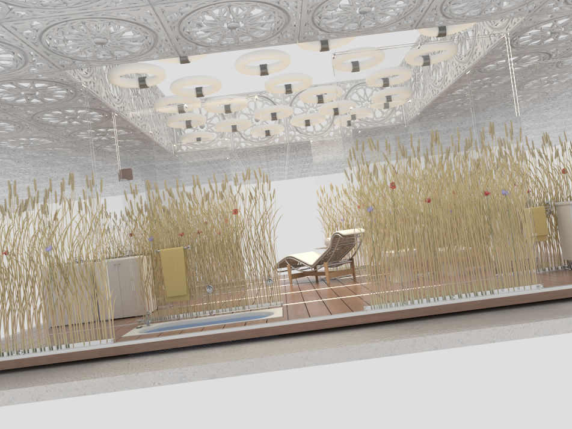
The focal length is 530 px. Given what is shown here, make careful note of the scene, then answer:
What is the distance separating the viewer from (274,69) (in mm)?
7011

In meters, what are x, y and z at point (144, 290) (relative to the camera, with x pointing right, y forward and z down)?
(-1.73, 6.50, 0.92)

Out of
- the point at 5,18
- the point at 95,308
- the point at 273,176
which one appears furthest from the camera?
the point at 273,176

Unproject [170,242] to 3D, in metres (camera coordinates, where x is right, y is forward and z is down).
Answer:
(-1.41, 6.52, 0.35)

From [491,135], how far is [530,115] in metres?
1.66

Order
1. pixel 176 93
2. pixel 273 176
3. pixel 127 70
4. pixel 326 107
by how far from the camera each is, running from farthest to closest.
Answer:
pixel 273 176, pixel 326 107, pixel 176 93, pixel 127 70

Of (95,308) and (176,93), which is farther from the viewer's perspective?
(176,93)

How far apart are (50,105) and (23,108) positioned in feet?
0.88

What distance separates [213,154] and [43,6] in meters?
2.81

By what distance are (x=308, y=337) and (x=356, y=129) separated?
2109 millimetres

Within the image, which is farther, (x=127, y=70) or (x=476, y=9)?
(x=127, y=70)

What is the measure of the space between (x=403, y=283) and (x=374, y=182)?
1.04m

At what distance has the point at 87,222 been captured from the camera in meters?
5.28

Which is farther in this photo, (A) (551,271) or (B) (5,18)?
(A) (551,271)

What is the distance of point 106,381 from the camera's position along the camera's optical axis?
14.9 ft

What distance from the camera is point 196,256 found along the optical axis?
21.4ft

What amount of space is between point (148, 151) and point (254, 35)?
7.17ft

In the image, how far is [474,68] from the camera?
5377 millimetres

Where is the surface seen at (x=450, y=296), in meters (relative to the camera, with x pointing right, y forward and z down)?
(1.64, 5.29, 0.81)

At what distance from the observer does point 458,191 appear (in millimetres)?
5327

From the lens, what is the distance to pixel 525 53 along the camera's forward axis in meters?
6.88

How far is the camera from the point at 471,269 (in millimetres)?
5299

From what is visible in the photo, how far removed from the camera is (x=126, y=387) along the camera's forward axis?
4.55m
